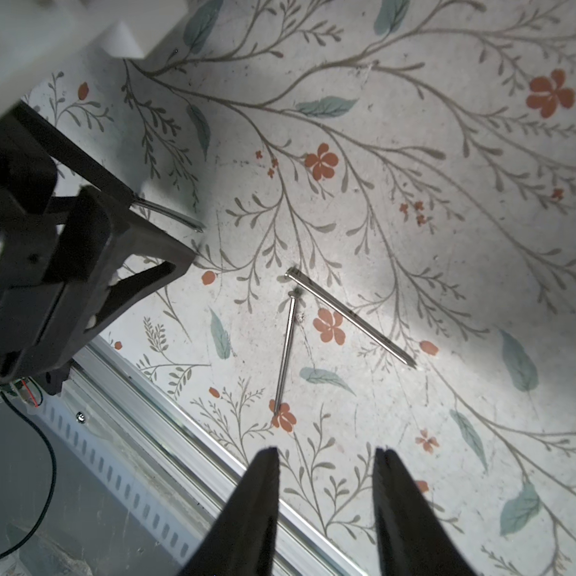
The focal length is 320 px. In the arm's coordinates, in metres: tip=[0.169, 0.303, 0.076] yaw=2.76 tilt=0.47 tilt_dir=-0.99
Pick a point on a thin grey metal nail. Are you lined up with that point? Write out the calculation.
Thin grey metal nail: pixel (293, 272)
Going straight down, the gripper lands at: (386, 365)
Gap right in the picture ≈ -0.047 m
Gap up in the picture ≈ 0.040 m
Picture right, in the arm's axes = (cos(yaw), sin(yaw)) = (cos(2.76), sin(2.76)) = (-0.928, 0.372)
Picture up, in the arm's axes = (-sin(yaw), cos(yaw)) = (-0.372, -0.928)
Move = gap right * picture right + gap up * picture up = -0.047 * (-0.928, 0.372) + 0.040 * (-0.372, -0.928) = (0.029, -0.055) m
New position = tip + move = (0.169, 0.303) + (0.029, -0.055) = (0.198, 0.248) m
Length of the move = sqrt(0.029^2 + (-0.055)^2) = 0.062 m
Lined up (within 0.02 m)? 0.062 >= 0.02, so no
